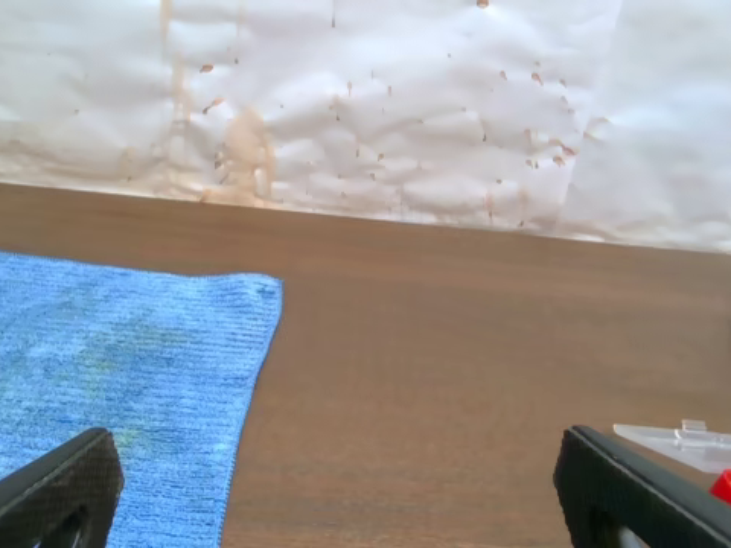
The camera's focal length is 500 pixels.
How far forward, along the gripper's axis, is the blue cloth at [40, 349] from the tips of the jaws?
Options: 59.6 centimeters | 21.2 centimeters | 35.6 centimeters | 99.9 centimeters
21.2 centimeters
Work out how far left or right the blue cloth at [40, 349] is from the claw.
Options: 22.4 centimeters to the left | 22.4 centimeters to the right
22.4 centimeters to the left
